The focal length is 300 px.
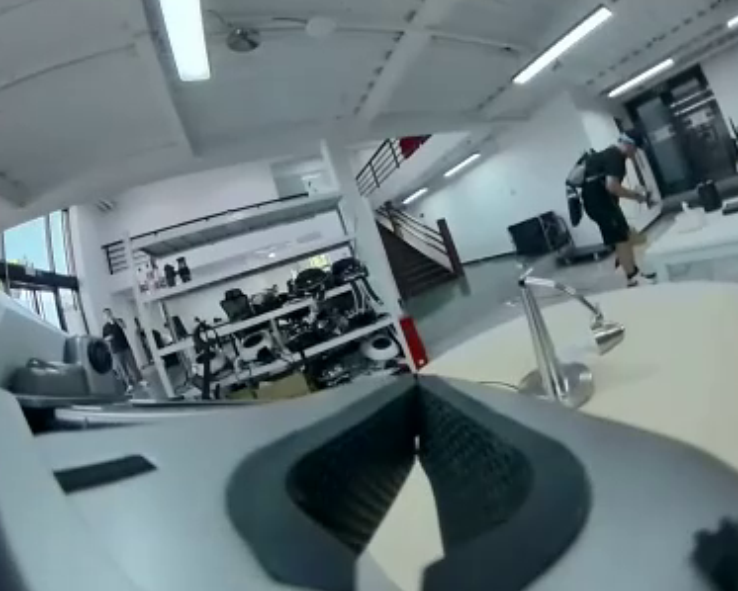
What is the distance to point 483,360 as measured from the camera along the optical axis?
850 mm

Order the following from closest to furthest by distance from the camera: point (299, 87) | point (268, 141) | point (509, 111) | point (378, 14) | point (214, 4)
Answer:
point (214, 4), point (378, 14), point (299, 87), point (268, 141), point (509, 111)

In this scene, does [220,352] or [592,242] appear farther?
[592,242]

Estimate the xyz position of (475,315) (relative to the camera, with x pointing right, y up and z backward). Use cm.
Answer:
(144.5, -30.5, -394.6)

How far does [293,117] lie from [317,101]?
35.4 cm

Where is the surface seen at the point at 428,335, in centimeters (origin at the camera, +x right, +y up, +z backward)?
(74.8, -52.1, -381.9)

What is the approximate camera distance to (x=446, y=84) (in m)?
2.939

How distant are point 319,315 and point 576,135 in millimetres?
4552

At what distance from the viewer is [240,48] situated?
1319 millimetres

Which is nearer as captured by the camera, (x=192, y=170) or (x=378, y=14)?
(x=378, y=14)

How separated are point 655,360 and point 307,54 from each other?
285.0 cm

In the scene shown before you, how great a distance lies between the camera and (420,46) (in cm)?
189.3

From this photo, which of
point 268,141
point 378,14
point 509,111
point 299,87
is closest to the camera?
point 378,14

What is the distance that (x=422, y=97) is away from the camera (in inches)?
125.17

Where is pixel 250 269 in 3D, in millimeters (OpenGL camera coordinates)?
(-1098, 211, -2735)

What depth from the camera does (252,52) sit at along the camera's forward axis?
1.779 metres

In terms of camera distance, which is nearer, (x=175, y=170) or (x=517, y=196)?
(x=175, y=170)

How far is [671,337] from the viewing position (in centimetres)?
46.4

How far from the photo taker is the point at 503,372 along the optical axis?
28.63 inches

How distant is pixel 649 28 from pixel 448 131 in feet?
11.105

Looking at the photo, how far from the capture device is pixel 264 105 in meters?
2.566

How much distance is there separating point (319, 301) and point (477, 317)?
2.321 m

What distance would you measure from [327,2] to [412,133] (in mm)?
2270
